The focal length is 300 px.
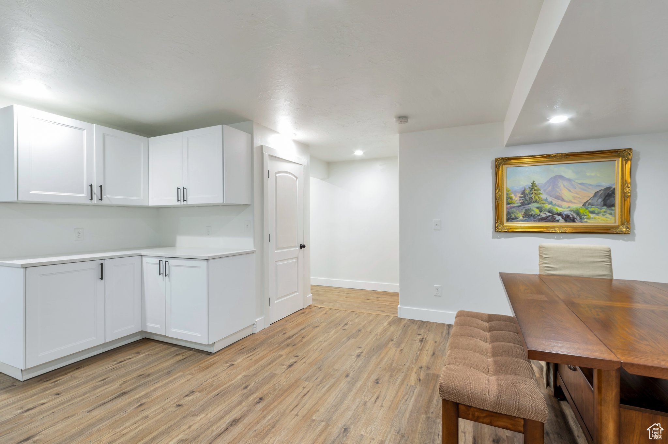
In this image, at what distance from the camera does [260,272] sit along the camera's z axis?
3369 mm

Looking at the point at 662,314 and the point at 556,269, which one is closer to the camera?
the point at 662,314

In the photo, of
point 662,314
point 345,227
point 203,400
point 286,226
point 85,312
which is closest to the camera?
point 662,314

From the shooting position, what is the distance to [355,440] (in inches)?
65.6

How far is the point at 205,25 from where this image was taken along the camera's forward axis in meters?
1.67

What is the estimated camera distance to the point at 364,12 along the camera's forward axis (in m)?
1.56

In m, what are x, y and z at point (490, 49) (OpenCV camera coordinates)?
(0.97, -1.07, 1.88)

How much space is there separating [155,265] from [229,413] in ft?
5.63

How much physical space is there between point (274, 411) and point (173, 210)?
2777 mm

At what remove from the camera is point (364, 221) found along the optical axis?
5395mm

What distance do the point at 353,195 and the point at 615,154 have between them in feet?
11.4

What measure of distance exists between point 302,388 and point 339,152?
11.5 feet

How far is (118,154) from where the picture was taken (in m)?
3.10

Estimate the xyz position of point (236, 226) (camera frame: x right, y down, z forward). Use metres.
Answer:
(-1.08, 0.05, 3.35)

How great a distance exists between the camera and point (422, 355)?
2.69 meters

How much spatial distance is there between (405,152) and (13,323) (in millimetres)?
3932

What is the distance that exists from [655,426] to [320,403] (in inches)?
63.9

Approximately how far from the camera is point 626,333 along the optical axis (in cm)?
117

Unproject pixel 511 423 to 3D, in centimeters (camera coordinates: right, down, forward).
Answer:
(71, 81, 121)

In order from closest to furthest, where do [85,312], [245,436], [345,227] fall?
[245,436] < [85,312] < [345,227]

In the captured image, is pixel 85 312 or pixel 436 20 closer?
pixel 436 20

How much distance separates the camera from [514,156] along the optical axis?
3.21m

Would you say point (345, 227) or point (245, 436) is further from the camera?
point (345, 227)
